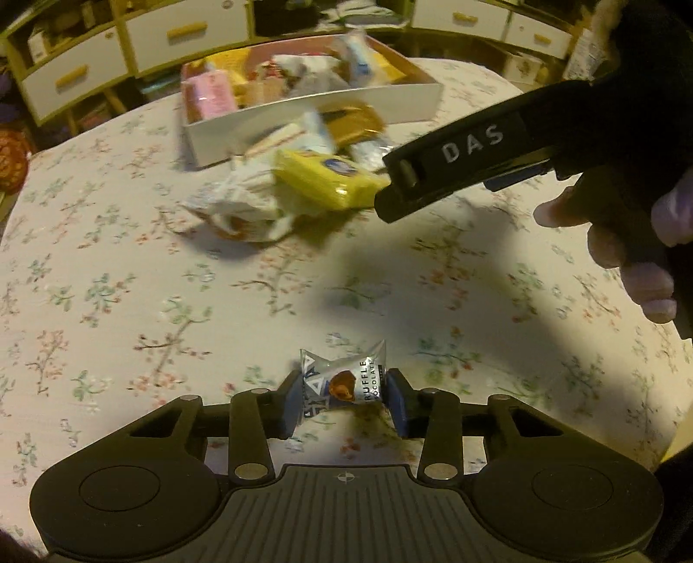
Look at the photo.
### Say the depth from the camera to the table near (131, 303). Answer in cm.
19.2 cm

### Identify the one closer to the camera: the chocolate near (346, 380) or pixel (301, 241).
the chocolate near (346, 380)

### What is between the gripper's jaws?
It is a small wrapped sweet in a shiny wrapper.

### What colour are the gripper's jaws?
Black

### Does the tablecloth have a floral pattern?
Yes, the tablecloth has a floral pattern.

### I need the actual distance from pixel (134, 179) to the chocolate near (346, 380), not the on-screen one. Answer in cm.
28.2 cm

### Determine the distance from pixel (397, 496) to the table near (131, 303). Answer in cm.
21.7 cm

